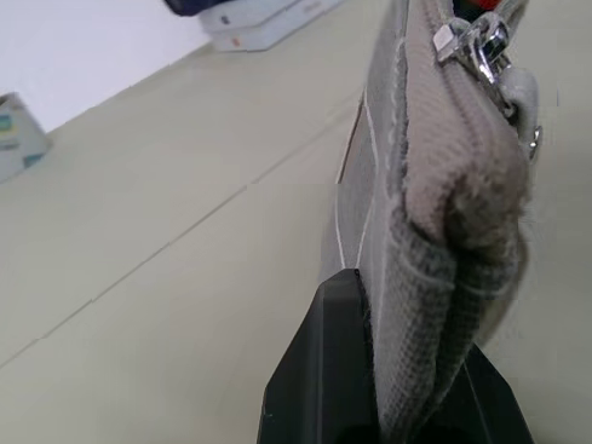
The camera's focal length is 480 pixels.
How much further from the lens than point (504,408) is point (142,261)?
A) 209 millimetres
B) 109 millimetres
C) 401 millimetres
A
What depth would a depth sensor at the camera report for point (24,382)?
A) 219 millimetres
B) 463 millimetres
A
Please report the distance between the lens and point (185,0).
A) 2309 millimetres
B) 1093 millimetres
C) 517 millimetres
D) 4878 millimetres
C
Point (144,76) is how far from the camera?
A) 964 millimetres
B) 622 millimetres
B
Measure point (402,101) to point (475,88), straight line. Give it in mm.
13 millimetres.
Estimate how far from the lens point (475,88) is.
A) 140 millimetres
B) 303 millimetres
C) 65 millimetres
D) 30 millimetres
C
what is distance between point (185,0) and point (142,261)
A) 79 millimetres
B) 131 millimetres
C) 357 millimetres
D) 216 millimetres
C
